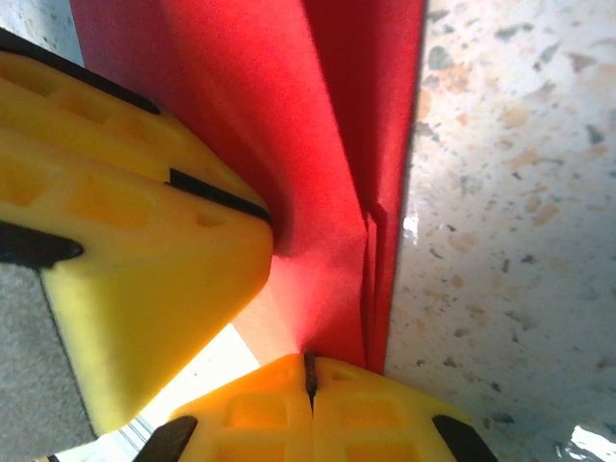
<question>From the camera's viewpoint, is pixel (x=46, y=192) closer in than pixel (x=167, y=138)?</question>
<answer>Yep.</answer>
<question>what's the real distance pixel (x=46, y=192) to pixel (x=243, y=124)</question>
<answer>They're about 1.5 in apart.</answer>
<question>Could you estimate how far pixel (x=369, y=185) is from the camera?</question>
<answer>Its depth is about 2.5 in.</answer>
